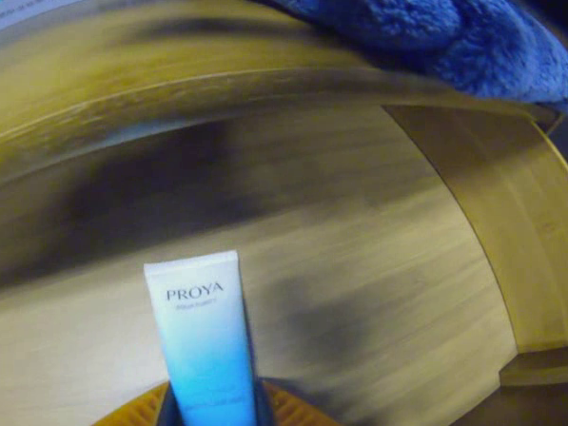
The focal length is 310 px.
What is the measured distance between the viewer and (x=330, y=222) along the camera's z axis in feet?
0.642

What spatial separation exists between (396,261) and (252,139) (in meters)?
0.136

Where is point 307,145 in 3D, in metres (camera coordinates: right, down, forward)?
(0.019, -0.057, 0.227)

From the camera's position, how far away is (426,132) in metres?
0.227

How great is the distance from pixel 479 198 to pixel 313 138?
13.5 centimetres

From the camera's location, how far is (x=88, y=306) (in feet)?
0.451

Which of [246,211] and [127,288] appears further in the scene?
[246,211]

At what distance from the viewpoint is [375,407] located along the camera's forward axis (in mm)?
139

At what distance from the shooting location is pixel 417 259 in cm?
19.6

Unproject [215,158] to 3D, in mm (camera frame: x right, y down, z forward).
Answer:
(-44, -43, 204)

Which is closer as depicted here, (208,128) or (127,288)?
(127,288)

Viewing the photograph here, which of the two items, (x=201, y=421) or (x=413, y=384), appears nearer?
(x=201, y=421)

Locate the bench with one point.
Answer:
[60, 80]

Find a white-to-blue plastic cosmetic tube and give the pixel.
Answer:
(205,346)

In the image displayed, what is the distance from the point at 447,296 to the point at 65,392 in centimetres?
24.7

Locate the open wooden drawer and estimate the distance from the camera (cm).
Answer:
[194,232], 17.3 cm

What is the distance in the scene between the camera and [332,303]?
168 millimetres

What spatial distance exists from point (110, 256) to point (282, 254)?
9.9 centimetres

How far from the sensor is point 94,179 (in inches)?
7.03

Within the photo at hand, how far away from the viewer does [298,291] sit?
0.550 ft
